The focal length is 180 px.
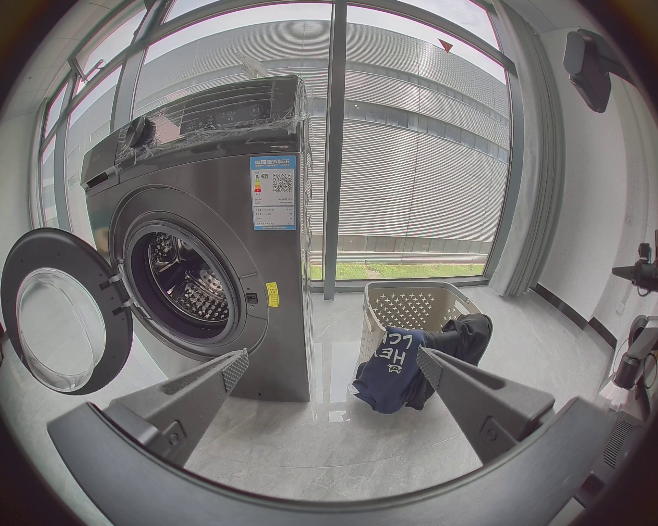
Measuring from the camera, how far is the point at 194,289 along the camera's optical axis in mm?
455

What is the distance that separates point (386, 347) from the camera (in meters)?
0.412

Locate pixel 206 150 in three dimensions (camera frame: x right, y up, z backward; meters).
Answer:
(-0.183, 0.168, -0.205)

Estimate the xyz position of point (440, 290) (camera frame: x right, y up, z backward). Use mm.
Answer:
(449, -113, -642)

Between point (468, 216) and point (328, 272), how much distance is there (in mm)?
1159

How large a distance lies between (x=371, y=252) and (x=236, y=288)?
99.7cm

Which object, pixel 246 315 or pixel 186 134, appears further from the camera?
pixel 246 315

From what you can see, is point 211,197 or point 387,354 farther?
point 387,354

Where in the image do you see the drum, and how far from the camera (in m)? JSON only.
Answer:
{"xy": [181, 280], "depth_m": 0.446}

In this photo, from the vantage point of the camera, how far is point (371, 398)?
0.454 metres

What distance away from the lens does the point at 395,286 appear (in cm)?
63.9

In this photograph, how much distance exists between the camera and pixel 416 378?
1.342 ft

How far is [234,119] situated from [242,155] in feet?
0.183

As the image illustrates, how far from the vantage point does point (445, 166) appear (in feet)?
3.180

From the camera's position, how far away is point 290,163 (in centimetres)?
23.0

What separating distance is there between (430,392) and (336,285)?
2.754ft

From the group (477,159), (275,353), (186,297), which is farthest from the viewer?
(477,159)

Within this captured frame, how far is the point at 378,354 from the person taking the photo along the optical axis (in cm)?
43.0
